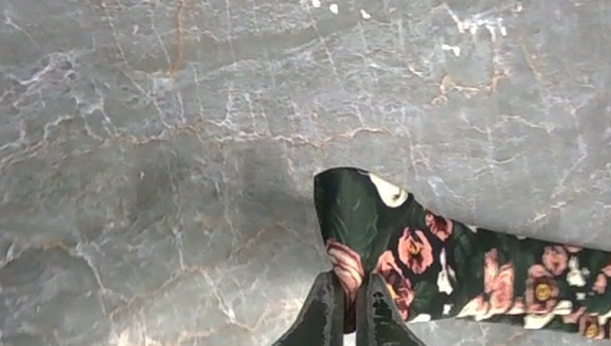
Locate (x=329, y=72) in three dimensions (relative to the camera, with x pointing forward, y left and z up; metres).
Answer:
(0.210, -0.008, 0.033)

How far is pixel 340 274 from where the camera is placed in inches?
5.36

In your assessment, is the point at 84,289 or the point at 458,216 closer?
the point at 84,289

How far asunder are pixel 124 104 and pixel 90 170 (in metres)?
0.020

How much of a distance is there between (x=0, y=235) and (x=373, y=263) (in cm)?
9.0

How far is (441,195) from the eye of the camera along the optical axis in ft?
0.791

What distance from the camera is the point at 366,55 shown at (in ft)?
0.718

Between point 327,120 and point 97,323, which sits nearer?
point 97,323

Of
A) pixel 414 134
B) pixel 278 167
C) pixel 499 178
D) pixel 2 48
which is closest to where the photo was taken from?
pixel 2 48

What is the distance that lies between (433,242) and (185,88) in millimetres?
94

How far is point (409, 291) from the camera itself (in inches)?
7.67

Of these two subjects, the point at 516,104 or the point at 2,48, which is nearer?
the point at 2,48

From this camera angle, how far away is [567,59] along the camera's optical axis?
28.7 cm

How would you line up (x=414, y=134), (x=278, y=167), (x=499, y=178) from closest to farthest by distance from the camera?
(x=278, y=167)
(x=414, y=134)
(x=499, y=178)

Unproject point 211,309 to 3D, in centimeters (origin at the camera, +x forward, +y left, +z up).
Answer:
(18.7, 2.8, -4.1)

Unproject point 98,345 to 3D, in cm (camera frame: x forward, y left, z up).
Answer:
(16.8, 5.5, -4.6)

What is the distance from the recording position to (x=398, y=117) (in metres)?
0.228

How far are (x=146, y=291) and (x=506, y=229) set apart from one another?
160 millimetres

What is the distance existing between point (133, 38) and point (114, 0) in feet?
0.034

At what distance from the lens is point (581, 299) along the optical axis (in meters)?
0.281

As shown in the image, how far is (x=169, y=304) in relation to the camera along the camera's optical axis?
17.9 centimetres

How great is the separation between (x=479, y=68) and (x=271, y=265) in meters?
0.122

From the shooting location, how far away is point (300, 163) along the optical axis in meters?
0.204
